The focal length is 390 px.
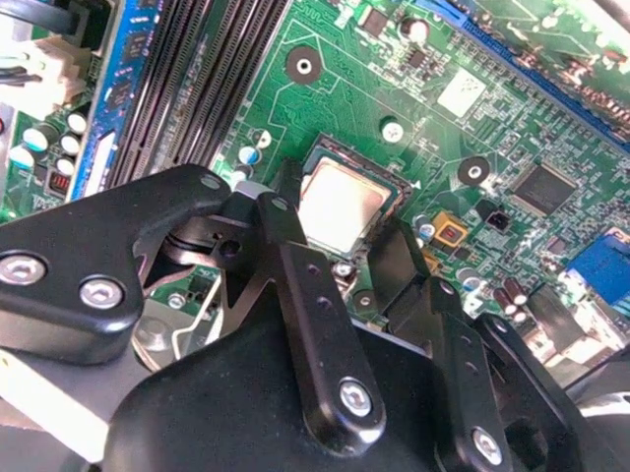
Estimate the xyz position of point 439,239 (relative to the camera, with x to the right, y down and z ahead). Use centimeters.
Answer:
(5.1, 0.3, 15.7)

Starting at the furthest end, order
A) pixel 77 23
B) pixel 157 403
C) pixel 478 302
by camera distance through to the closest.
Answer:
pixel 478 302
pixel 77 23
pixel 157 403

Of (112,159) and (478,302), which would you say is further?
(478,302)

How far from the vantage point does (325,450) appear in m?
0.062

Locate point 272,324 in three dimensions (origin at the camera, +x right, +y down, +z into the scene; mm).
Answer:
(-8, 19, 79)

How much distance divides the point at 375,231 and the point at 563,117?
0.079 meters

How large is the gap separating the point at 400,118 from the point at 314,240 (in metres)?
0.057

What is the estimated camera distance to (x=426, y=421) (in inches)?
3.07

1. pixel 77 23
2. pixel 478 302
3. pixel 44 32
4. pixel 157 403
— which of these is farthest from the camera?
pixel 478 302

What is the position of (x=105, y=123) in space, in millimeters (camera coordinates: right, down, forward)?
(-62, -33, 115)

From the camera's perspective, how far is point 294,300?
0.079m

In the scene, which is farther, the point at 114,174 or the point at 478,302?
the point at 478,302

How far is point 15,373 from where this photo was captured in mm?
62

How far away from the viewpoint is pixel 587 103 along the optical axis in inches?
4.46

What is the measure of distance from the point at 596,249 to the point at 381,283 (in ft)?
0.317

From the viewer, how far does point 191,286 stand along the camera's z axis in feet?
0.581

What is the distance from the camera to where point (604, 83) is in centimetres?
8.4

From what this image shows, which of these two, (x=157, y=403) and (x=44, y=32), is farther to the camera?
(x=44, y=32)

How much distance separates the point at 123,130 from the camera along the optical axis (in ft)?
0.437

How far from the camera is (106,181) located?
14.2 cm

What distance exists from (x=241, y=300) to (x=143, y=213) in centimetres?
3.3

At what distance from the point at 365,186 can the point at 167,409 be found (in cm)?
10.9

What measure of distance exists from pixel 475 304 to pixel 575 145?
0.266 feet
